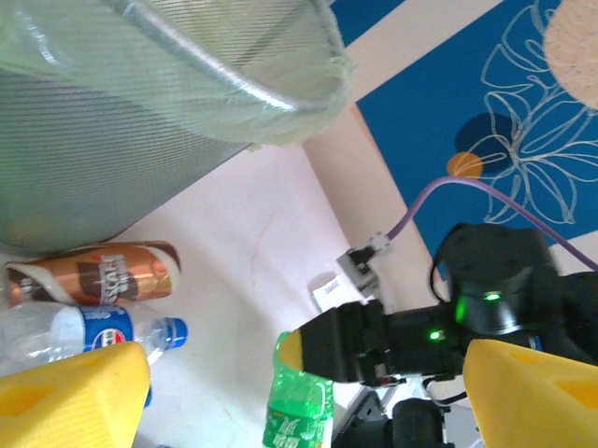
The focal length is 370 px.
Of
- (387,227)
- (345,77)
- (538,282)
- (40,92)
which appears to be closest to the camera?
(40,92)

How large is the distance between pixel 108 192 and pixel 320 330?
7.50 inches

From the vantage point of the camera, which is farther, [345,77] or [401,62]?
[401,62]

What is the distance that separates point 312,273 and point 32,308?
425 mm

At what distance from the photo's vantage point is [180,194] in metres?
0.483

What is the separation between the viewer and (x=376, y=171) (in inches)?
30.63

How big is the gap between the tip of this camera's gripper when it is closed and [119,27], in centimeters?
13.3

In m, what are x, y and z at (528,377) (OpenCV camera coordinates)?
(0.044, 0.029, 0.069)

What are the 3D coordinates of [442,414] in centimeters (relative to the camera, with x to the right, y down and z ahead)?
(17.8, 23.9, 45.4)

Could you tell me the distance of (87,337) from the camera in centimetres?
27.6

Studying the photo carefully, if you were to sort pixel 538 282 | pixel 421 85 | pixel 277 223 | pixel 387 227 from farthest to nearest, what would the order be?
pixel 387 227, pixel 421 85, pixel 277 223, pixel 538 282

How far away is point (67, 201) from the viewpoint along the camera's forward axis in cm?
24.9

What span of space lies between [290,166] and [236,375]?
41.4 cm

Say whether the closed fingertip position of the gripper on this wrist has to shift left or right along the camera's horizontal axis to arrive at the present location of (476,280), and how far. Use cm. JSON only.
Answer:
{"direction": "right", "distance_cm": 11.3}

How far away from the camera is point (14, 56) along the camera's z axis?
14.2 cm

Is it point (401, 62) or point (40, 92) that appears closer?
point (40, 92)

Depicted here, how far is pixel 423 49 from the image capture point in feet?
2.276

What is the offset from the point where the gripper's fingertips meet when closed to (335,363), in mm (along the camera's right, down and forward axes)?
(27, 74, 191)

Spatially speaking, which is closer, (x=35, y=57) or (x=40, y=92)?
(x=35, y=57)

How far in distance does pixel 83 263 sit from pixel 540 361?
0.327 meters

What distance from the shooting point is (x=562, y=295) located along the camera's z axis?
24.4 centimetres

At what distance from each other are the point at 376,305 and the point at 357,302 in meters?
0.016

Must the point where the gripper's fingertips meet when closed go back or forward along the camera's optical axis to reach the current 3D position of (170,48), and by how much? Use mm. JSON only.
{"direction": "forward", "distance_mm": 49}

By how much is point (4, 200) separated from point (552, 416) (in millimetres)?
309

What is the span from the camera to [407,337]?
289 mm

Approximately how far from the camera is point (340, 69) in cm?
27.1

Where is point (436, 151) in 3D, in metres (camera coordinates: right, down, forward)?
(0.266, -0.139, 0.710)
